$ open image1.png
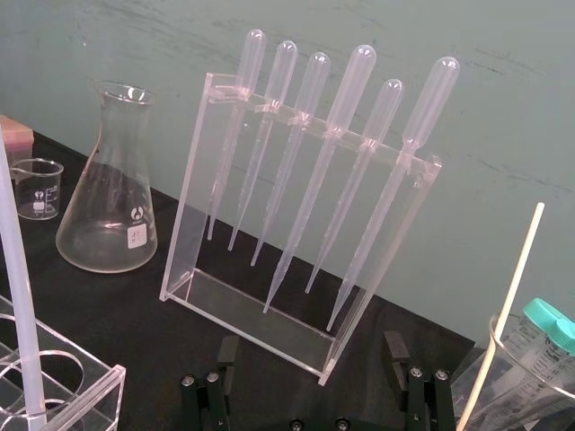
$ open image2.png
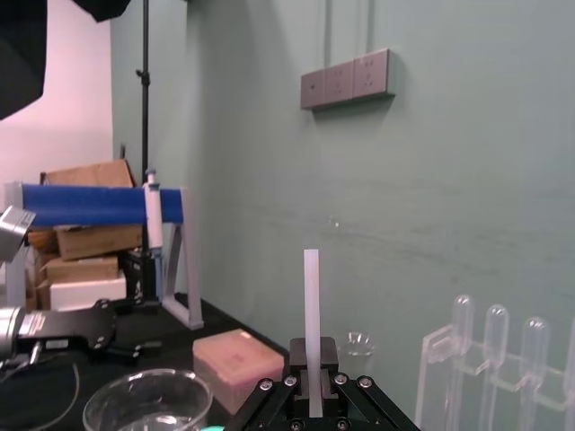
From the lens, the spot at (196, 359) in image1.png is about 26.3 centimeters away.
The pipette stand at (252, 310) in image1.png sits 32.3 centimeters from the camera.
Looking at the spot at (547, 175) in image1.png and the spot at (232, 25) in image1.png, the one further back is the spot at (232, 25) in image1.png.
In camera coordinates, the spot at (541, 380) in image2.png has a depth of 21.5 centimeters.
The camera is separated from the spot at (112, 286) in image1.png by 29.9 centimeters.
